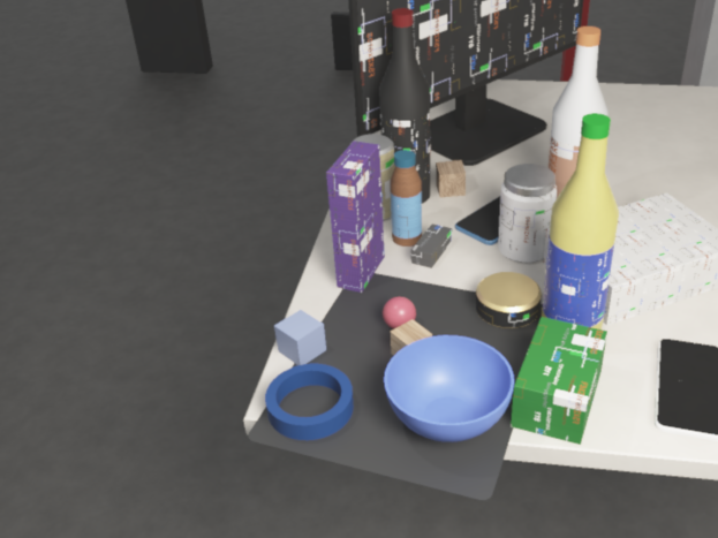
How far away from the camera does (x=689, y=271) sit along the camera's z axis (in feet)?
3.531

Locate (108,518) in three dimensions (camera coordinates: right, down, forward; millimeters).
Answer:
(-577, 577, 1959)

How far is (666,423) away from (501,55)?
0.783 metres

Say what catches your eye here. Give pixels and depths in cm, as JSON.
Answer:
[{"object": "box", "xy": [356, 214], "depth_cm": 108.3}, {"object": "ball", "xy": [398, 312], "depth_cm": 106.1}, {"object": "cube", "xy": [451, 179], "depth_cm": 133.0}]

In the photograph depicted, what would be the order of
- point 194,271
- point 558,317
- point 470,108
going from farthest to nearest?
point 194,271 > point 470,108 > point 558,317

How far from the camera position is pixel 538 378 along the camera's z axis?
908mm

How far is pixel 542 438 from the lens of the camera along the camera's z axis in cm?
92.5

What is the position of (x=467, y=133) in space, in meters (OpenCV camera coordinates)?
(0.195, -0.245, 1.505)

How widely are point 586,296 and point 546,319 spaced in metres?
0.053

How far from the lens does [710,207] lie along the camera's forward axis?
1.281m

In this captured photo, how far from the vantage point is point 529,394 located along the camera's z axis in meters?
0.899

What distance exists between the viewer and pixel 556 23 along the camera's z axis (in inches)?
60.33

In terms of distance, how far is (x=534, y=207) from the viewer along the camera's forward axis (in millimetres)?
1131

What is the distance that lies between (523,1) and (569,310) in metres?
0.687

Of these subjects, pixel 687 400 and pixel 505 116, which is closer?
pixel 687 400

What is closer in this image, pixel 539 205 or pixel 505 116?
pixel 539 205

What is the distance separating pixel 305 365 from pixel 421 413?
0.497 ft

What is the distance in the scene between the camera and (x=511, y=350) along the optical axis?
1.043 meters
